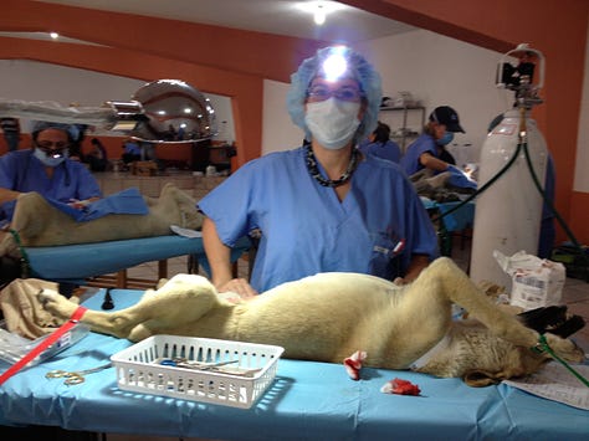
[request] How wide should I open the fingers to get around the blue surgical cap at x=353, y=72?
[reply] roughly 0.9 feet
[request] Next, the distance between the blue surgical cap at x=353, y=72 and the person wearing cap at x=322, y=190.
[reply] 1.1 feet
